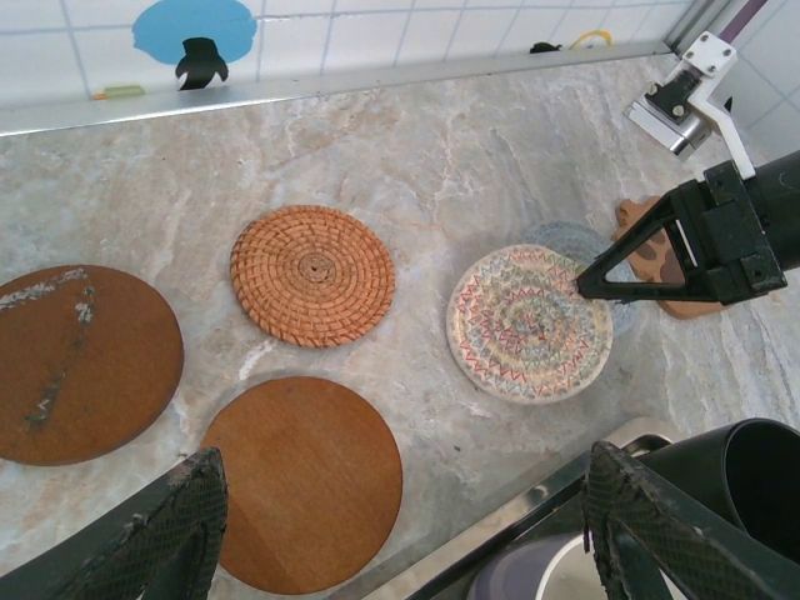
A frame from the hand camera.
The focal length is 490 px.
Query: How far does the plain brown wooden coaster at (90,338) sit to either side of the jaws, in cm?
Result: 16.7cm left
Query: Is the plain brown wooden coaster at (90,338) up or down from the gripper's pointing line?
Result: down
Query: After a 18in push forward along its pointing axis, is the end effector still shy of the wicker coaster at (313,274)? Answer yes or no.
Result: no
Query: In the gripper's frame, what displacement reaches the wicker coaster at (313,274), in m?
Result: 0.058m left / 0.059m down / 0.224m forward
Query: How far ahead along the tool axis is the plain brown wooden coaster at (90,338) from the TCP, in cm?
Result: 15.1cm
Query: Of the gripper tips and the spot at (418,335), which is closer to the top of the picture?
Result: the spot at (418,335)
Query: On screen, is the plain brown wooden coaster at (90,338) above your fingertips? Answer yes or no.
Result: yes
